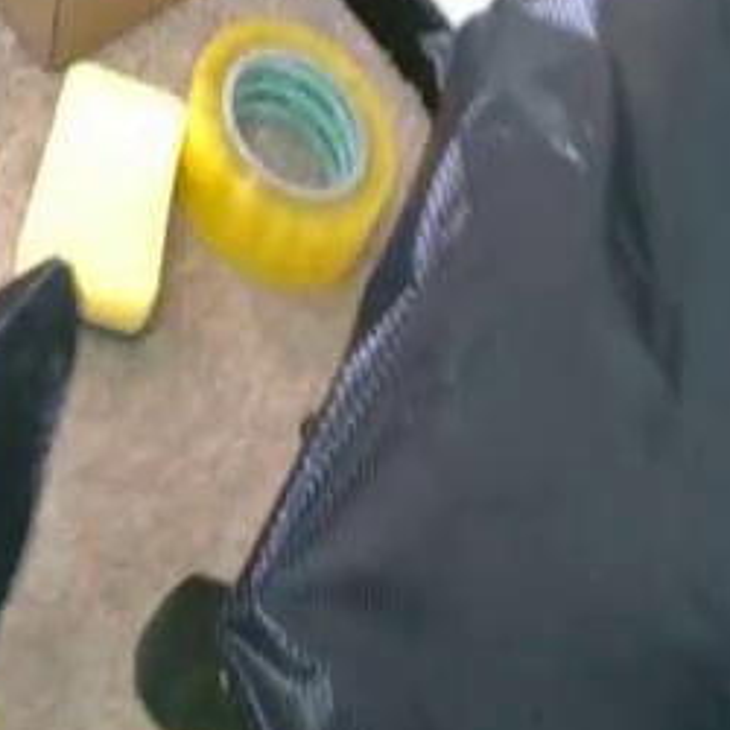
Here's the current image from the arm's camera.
the yellow tape roll at (270, 77) width (real) = 12.1 cm.
